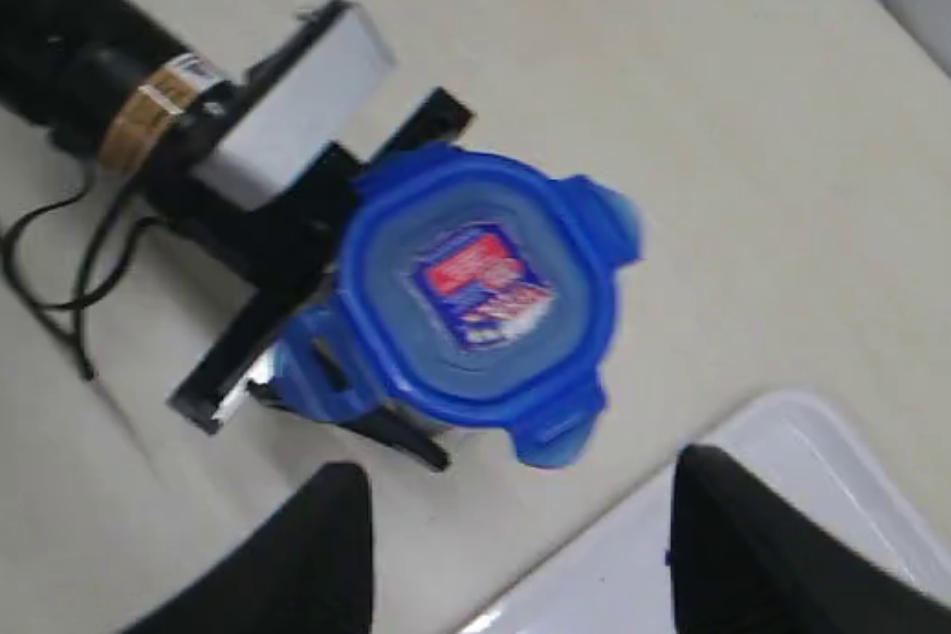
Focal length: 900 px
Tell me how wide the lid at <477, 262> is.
~8.7 centimeters
